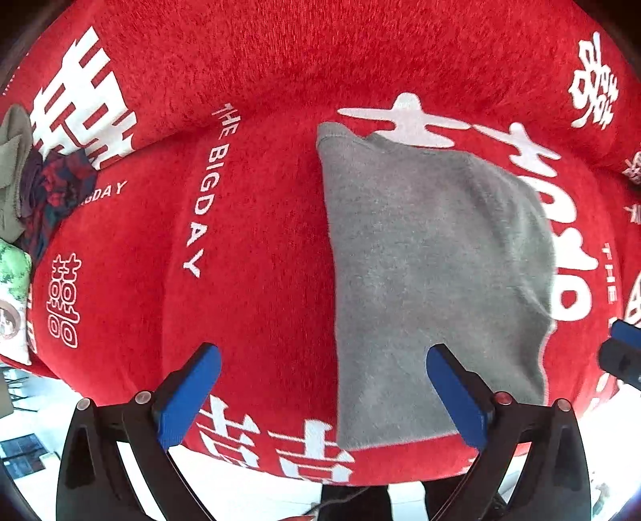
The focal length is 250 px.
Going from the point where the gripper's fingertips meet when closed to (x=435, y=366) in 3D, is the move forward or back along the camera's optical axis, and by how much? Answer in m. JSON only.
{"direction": "back", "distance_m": 0.031}

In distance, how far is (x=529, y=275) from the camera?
0.164 meters

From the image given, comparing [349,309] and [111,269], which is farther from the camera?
[111,269]

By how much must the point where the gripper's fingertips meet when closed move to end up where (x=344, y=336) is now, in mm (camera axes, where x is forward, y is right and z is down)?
(42, 16, 11)

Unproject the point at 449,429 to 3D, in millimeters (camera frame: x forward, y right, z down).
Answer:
(156, 106, 131)

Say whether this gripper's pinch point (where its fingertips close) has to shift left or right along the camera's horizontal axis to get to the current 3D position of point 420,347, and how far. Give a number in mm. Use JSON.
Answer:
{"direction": "right", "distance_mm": 71}

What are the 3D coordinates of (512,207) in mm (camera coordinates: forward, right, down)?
(172, 176, -60)

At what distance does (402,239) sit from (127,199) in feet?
1.323

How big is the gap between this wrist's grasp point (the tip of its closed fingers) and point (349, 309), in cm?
4.8

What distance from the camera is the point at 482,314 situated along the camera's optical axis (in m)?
0.164

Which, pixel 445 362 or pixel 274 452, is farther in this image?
pixel 274 452

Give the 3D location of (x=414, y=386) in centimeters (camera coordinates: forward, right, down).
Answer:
(16.1, 6.8, 8.5)

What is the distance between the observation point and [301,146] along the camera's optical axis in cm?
27.2

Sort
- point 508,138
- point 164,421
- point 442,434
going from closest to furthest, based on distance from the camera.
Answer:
point 164,421, point 442,434, point 508,138

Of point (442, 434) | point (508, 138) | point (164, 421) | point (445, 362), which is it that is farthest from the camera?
point (508, 138)

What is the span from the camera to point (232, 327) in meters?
0.235

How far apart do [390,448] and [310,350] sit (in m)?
0.138

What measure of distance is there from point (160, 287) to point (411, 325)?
298mm

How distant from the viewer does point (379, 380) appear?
0.164 metres

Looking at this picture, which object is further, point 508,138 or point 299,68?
point 508,138

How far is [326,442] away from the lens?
0.680 feet

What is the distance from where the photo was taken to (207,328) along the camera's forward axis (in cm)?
24.1

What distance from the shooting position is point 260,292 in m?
0.237

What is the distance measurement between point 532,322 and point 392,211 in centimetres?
16.2

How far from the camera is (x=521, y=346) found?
0.500ft

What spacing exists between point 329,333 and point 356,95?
0.994 feet

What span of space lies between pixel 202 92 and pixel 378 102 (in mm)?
236
